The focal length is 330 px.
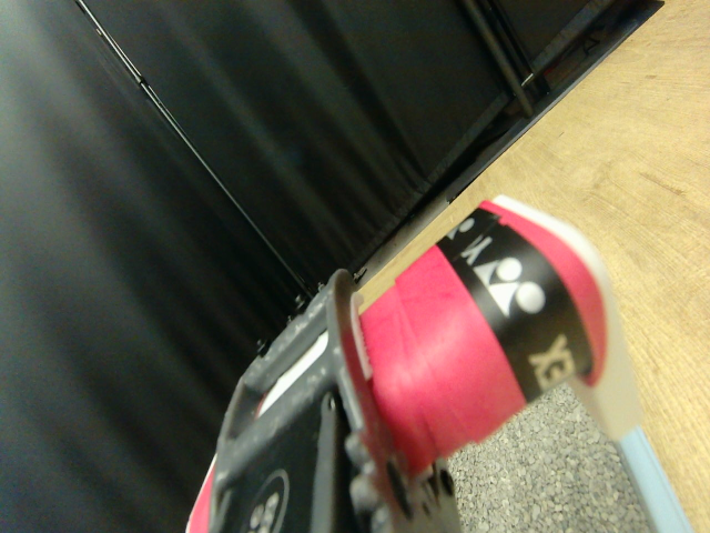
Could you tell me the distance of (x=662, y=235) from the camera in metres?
0.201

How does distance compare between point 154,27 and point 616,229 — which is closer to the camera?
point 616,229

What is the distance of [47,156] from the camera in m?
0.469

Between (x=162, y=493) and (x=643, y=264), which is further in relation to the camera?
(x=162, y=493)

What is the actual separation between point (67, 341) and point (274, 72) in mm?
455

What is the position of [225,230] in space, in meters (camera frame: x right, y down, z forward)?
(-0.183, -0.026, 0.552)

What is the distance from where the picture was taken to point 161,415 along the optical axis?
1.419 ft

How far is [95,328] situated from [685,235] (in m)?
0.590

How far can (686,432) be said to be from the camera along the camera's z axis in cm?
13.7

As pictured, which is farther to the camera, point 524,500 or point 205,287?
point 205,287

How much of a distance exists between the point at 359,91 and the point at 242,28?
18.1 centimetres

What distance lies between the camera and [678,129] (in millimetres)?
238

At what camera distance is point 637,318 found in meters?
0.186

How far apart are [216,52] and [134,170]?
0.217 m

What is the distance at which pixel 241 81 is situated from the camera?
0.468 metres

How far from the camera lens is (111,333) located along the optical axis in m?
0.434

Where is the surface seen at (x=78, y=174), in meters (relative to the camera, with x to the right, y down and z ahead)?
(-0.373, -0.106, 0.473)

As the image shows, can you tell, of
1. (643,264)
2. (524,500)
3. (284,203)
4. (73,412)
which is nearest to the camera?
(524,500)

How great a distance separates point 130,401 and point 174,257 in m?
0.203

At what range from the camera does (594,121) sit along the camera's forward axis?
0.331 metres

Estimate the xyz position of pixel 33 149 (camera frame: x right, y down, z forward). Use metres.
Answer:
(-0.439, -0.144, 0.469)

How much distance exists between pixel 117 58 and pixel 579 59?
64.3 centimetres

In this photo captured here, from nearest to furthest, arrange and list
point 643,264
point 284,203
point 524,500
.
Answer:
1. point 524,500
2. point 643,264
3. point 284,203
